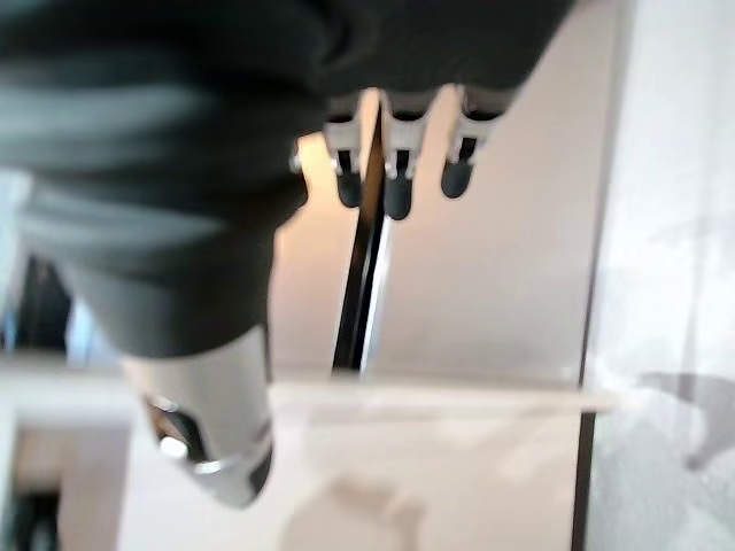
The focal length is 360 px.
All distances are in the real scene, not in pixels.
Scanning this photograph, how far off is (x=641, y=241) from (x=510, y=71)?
65.0cm

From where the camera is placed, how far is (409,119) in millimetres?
140

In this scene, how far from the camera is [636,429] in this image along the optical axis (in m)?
0.54

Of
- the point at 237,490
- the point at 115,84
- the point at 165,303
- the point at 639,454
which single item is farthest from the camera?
the point at 639,454

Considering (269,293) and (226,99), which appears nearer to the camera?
(226,99)

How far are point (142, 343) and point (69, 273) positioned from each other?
1.8cm

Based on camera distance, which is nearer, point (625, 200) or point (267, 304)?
point (267, 304)

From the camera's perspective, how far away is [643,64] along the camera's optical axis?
1.931ft

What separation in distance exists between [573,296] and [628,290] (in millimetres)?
75

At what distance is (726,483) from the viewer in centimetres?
44.1

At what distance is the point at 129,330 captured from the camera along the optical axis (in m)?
0.07

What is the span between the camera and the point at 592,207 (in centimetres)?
61.5

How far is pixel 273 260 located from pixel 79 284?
0.03m

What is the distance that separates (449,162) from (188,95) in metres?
0.14

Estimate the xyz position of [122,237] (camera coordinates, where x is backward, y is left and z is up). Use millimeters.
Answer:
(-51, 32, 8)

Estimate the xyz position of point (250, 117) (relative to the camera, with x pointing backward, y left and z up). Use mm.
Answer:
(-48, 13, 23)

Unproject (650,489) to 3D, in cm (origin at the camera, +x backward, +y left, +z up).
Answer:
(-50.7, -42.1, -27.6)

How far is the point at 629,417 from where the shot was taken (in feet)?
1.79

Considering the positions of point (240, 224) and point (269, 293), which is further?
point (269, 293)

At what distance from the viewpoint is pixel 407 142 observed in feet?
0.51

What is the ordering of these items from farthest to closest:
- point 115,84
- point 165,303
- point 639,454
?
point 639,454, point 165,303, point 115,84

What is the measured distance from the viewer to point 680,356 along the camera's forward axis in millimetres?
506

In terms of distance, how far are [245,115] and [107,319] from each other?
4.8cm
